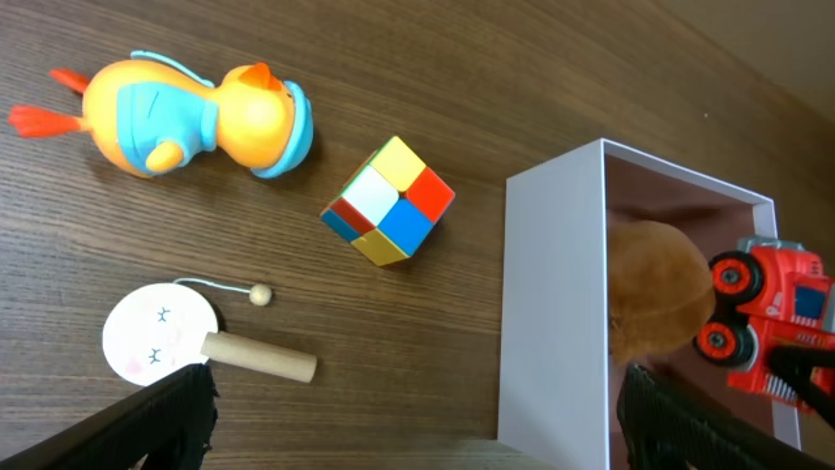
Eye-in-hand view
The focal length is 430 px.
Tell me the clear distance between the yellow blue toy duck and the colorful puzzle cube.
2.6 cm
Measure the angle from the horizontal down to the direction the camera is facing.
62°
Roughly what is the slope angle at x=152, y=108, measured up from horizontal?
9°
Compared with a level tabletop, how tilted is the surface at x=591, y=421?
90°
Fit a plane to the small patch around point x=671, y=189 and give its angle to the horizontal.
84°
